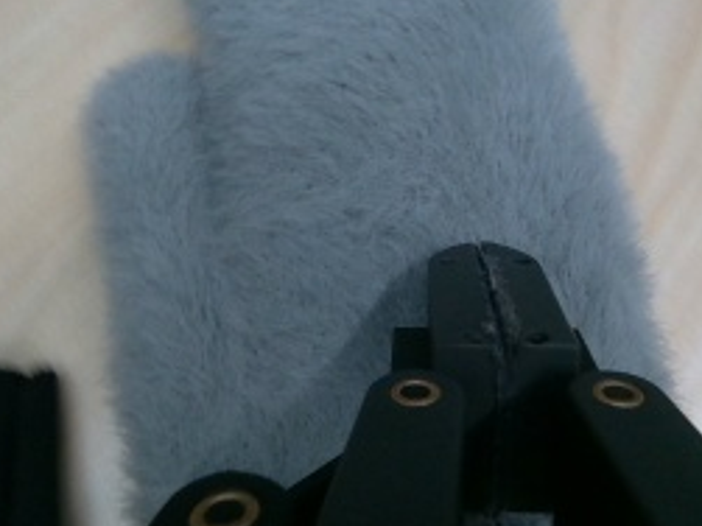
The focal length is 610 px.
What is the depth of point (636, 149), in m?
0.146
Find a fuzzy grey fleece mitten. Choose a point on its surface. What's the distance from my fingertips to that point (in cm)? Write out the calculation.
Where the fingertips would meet: at (477, 298), depth ~ 11.4 cm
Fuzzy grey fleece mitten: at (364, 135), depth ~ 12.3 cm
Ahead = object depth - fingertip depth = 12.3 - 11.4 = 0.9 cm
Right of the fingertips ~ -2.2 cm
Down from the fingertips ~ -3.2 cm
Total distance = sqrt(ahead**2 + right**2 + down**2) = sqrt(0.9**2 + (-2.2)**2 + (-3.2)**2) = 4.0 cm
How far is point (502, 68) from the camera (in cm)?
13.9
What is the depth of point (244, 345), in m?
0.101
